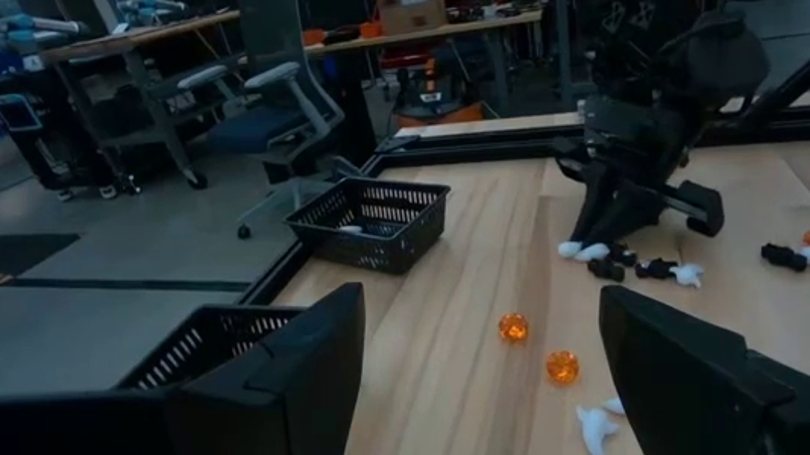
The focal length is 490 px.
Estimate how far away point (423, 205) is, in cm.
54.8
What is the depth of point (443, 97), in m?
2.465
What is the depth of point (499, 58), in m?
2.922
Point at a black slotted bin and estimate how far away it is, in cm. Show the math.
Location: (395, 208)
Edge pixels: (289, 218), (441, 231)
Apparent size = sqrt((441 - 289)^2 + (231 - 218)^2) = 153 px
Actual size ≈ 16.7 cm
Depth = focal length * actual size / apparent size = 490 * 16.7 / 153 = 53.5 cm
